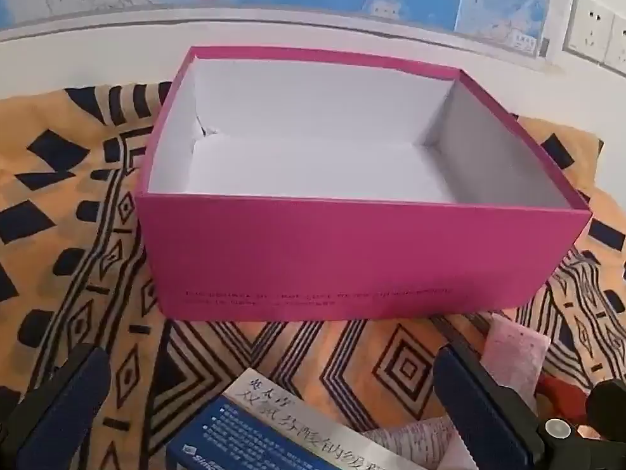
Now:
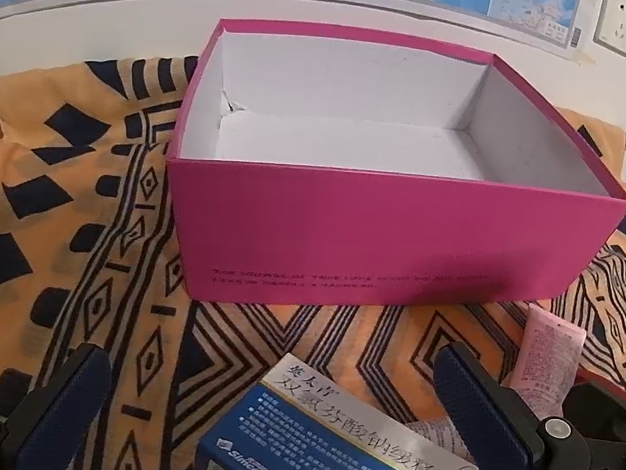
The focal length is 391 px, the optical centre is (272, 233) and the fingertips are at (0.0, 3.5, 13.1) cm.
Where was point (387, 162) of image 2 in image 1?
[355, 182]
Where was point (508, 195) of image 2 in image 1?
[469, 214]
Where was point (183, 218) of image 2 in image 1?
[154, 248]
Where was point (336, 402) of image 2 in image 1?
[292, 412]
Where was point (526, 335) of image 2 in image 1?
[487, 345]
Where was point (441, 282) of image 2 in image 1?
[403, 296]
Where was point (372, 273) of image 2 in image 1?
[333, 291]
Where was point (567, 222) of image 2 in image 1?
[528, 236]
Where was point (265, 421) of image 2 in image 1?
[226, 429]
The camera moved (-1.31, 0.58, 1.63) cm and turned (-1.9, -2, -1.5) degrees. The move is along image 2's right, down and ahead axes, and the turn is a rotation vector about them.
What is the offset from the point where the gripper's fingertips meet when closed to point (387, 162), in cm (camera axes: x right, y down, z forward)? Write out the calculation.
Match in image 1: (355, 182)
Lens distortion: too large to triangulate
Depth ≈ 35.5 cm
Right of the camera ≈ 10.9 cm
Down from the camera ≈ -6.8 cm
From the fingertips = (right, down, depth) - fingertips = (10.9, -6.8, 35.5) - (0.0, 3.5, 13.1) = (10.9, -10.3, 22.4) cm
Is that point where the fingertips would close? no
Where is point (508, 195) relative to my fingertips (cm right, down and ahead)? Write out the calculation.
Match in image 1: (469, 214)
Lens distortion: too large to triangulate
Depth ≈ 17.4 cm
Right of the camera ≈ 12.1 cm
Down from the camera ≈ -2.0 cm
From the fingertips = (right, down, depth) - fingertips = (12.1, -2.0, 17.4) - (0.0, 3.5, 13.1) = (12.1, -5.5, 4.3) cm
Is that point where the fingertips would close? no
